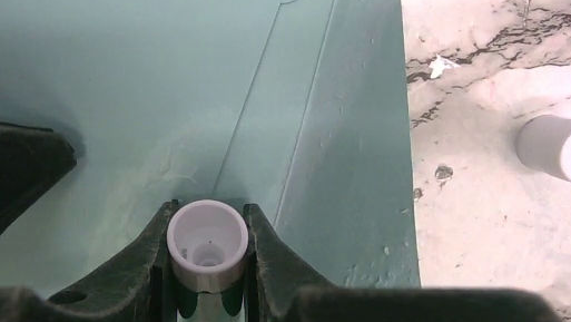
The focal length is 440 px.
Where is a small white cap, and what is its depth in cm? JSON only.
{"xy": [555, 146], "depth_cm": 13.9}
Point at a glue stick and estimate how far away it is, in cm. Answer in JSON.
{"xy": [206, 247], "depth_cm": 10.8}
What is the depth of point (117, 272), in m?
0.09
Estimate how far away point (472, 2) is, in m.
0.14
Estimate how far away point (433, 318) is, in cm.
3.2
